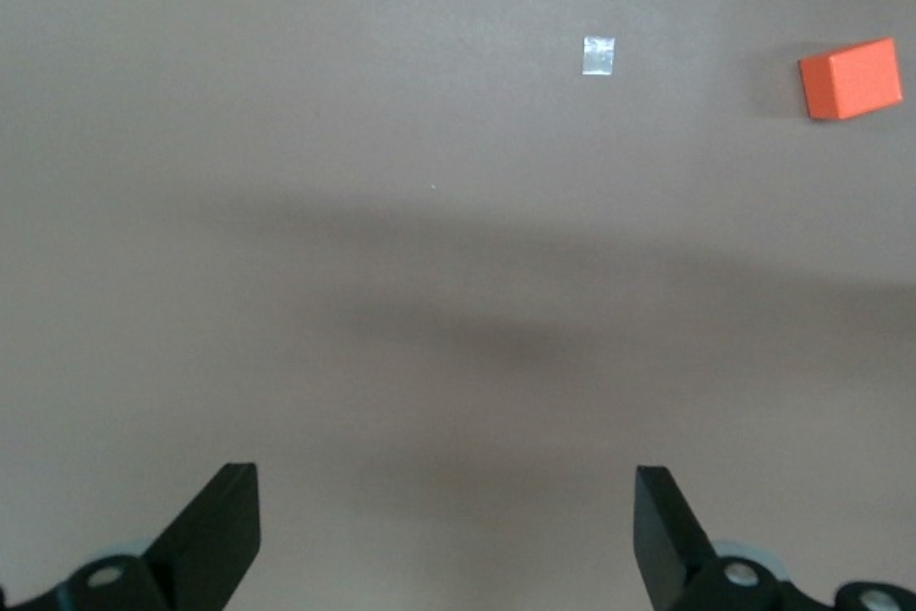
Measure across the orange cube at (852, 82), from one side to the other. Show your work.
Actual size ≈ 5.1 cm
Edges: (845, 48), (859, 114)
Size in pixels = √((859 - 845)² + (114 - 48)²) = 67 px
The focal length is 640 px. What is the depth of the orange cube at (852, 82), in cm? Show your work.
Distance from the camera = focal length · actual size / size in pixels = 640 · 5.1 / 67 = 48.7 cm
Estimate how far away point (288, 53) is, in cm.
51.8
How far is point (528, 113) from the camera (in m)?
0.53
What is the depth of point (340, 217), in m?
0.55
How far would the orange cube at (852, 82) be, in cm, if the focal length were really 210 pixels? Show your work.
Distance from the camera = focal length · actual size / size in pixels = 210 · 5.1 / 67 = 16.0 cm
